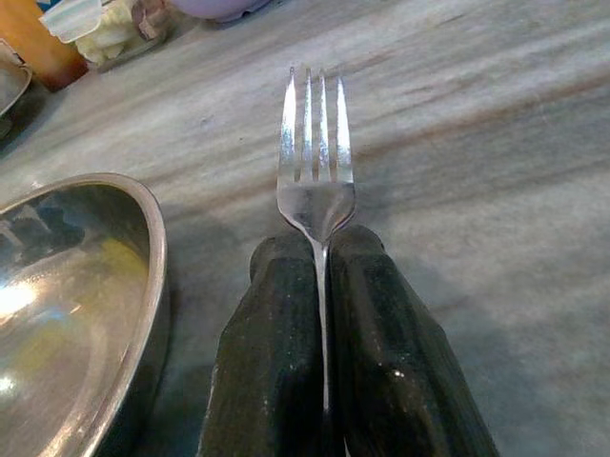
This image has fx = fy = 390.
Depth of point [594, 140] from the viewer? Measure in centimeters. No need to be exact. approx. 11 cm
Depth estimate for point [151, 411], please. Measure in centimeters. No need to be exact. approx. 11 cm
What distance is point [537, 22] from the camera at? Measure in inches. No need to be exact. approx. 6 in
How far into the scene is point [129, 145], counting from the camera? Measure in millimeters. approx. 248 mm
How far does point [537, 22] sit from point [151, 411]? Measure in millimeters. approx. 202 mm
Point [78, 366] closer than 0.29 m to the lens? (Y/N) Y
